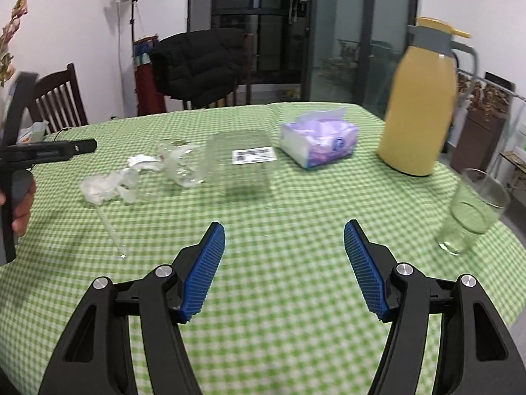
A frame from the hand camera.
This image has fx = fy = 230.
From the yellow thermos jug, is the crumpled white wrapper down or up in the frame?
down
I'm trying to figure out the layout here. Is the yellow thermos jug on the left or the right of the tissue pack in the photo?
right
Which way must the crumpled white wrapper move to be centred horizontally in the photo, right or left?
right
